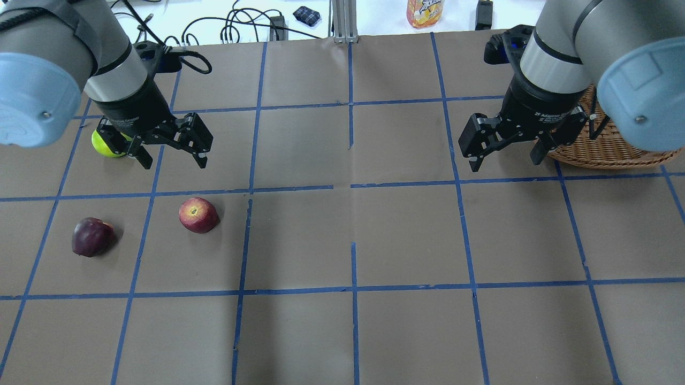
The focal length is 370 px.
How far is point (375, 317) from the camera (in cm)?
76.1
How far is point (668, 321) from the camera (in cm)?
73.3
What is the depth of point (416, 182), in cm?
87.9
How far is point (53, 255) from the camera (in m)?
0.860
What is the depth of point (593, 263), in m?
0.780
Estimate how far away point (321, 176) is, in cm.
90.0
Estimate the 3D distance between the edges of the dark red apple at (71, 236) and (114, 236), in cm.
7.9
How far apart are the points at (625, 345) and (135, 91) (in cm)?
93.4
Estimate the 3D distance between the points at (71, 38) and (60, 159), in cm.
79.1
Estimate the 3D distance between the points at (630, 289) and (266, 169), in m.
0.826
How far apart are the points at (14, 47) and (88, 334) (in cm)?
68.8
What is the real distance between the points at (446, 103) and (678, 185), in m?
0.546
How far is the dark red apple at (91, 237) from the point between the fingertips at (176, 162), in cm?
35.3
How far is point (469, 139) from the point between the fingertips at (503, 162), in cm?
10.6
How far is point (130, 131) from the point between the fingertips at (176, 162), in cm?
12.5
